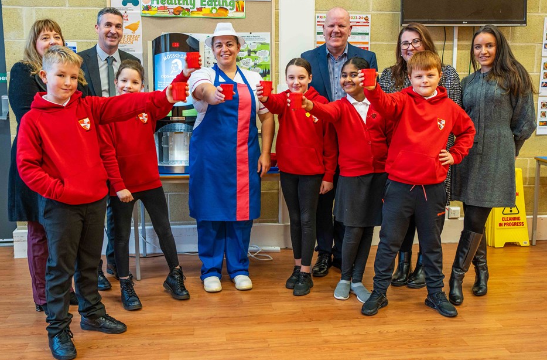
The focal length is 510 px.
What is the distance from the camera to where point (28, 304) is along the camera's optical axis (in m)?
2.81

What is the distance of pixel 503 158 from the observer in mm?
2802

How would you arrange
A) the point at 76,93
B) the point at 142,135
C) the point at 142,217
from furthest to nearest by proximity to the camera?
the point at 142,217 → the point at 142,135 → the point at 76,93

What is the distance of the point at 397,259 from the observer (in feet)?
11.0

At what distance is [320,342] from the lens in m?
2.34

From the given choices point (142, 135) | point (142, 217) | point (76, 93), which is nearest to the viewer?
point (76, 93)

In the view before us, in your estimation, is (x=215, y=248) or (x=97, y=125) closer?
(x=97, y=125)

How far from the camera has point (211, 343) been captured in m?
2.35

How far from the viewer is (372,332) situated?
2.46 meters

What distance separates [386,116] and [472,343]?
1138 millimetres

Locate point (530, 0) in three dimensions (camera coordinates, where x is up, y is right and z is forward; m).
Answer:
(1.40, 2.01, 3.97)

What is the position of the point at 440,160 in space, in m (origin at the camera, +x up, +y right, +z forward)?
(0.09, 0.83, 2.52)

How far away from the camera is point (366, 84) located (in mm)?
2287

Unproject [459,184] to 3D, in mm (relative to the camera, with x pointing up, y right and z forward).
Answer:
(-28, 1061, 2898)

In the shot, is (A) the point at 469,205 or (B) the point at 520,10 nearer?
(A) the point at 469,205

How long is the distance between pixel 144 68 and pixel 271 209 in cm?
144

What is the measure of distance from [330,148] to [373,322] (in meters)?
0.99

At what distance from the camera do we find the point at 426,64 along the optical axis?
2.45m

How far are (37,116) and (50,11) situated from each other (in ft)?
6.08

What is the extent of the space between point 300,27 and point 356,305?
2094 millimetres

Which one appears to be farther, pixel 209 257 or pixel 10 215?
pixel 209 257

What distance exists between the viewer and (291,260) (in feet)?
12.0

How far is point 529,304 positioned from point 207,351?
1799 millimetres
